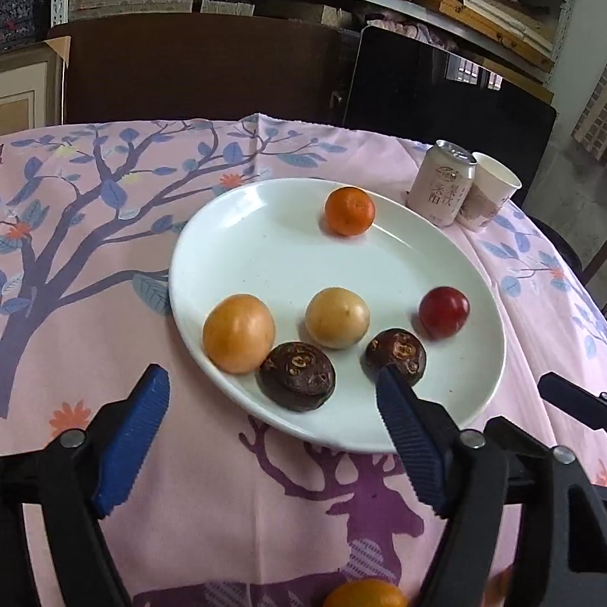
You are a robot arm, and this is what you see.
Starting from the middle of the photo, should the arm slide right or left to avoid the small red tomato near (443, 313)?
left

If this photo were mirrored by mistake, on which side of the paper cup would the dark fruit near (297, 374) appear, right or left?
right

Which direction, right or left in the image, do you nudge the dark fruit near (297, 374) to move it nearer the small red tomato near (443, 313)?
right

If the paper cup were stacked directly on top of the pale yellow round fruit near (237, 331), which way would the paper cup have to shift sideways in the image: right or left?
left

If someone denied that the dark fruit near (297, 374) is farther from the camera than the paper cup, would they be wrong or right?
right

